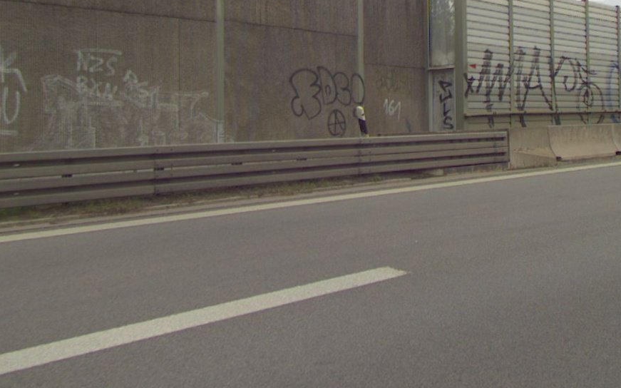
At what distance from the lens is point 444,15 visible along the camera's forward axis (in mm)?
16726

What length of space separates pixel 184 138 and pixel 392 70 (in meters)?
5.97

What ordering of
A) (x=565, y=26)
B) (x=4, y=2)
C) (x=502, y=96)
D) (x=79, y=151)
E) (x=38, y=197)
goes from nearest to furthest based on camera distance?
(x=38, y=197) → (x=4, y=2) → (x=79, y=151) → (x=502, y=96) → (x=565, y=26)

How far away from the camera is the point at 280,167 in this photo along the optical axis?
1127cm

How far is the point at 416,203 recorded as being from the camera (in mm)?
10177

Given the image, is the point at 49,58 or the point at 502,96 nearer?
the point at 49,58

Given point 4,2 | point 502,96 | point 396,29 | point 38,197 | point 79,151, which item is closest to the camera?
point 38,197

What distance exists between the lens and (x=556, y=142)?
1647 centimetres

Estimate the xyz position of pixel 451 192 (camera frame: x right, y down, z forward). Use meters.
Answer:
(2.25, -0.02, 11.38)

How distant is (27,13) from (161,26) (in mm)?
2239

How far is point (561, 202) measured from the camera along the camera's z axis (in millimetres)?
10221

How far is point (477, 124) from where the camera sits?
16697mm

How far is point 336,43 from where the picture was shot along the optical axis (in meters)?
14.8

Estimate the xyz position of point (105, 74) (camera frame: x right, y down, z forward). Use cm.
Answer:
(-327, -182, 1112)

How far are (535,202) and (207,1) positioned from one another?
6.40m

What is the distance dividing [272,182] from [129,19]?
3.49 metres

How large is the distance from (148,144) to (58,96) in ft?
5.58

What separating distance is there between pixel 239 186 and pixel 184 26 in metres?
3.09

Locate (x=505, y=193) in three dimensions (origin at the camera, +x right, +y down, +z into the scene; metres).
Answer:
(3.07, -0.02, 11.25)

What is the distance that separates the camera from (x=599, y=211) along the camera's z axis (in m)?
9.45

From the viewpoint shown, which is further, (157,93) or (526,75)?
(526,75)

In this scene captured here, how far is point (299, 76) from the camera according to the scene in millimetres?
14033
